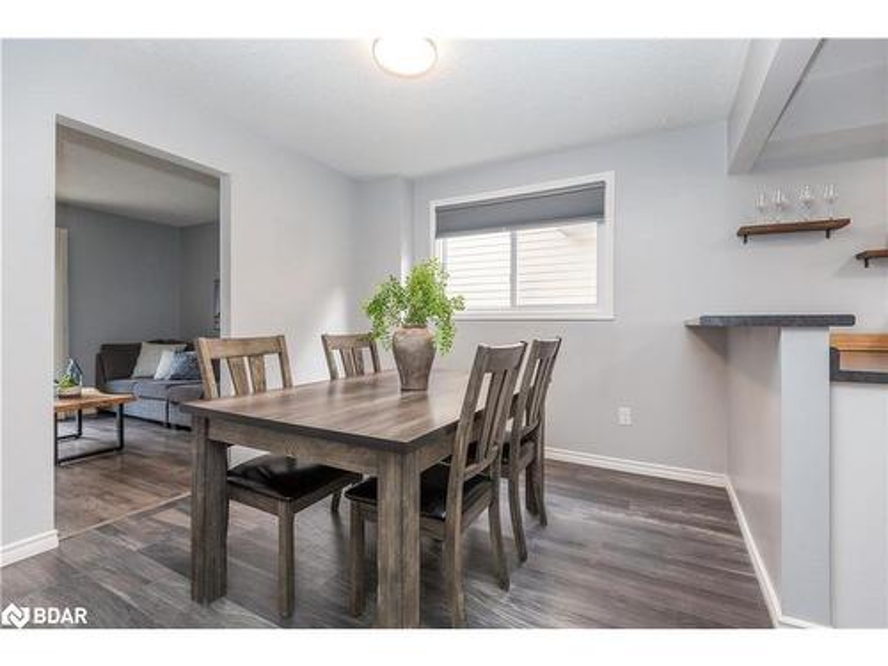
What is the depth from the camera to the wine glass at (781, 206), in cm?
258.4
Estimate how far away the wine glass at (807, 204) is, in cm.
249.8
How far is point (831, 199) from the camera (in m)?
2.44
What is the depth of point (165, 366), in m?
4.60
